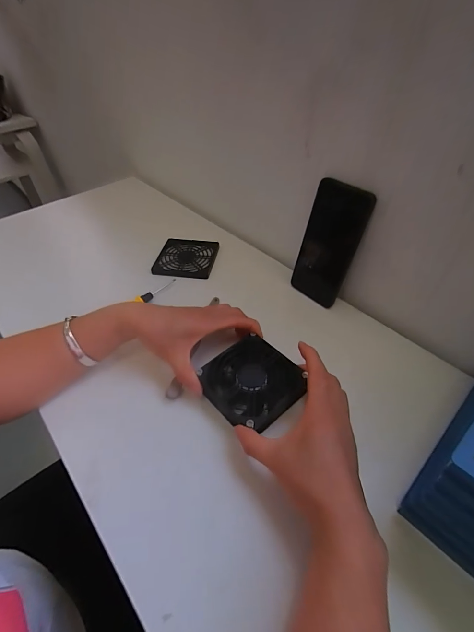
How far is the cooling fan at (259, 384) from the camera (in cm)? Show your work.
Edges: (222, 351), (282, 415)
Actual size across the view ≈ 9.8 cm
Size in the image = √((282 - 222)² + (415 - 351)²) = 88 px
Focal length ≈ 320 px
Distance from the camera = focal length · actual size / size in the image = 320 · 9.8 / 88 = 35.6 cm
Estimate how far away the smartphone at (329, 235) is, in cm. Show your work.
Edges: (352, 185), (311, 299)
Actual size across the view ≈ 16.5 cm
Size in the image = √((352 - 311)² + (299 - 185)²) = 121 px
Distance from the camera = focal length · actual size / size in the image = 320 · 16.5 / 121 = 43.6 cm
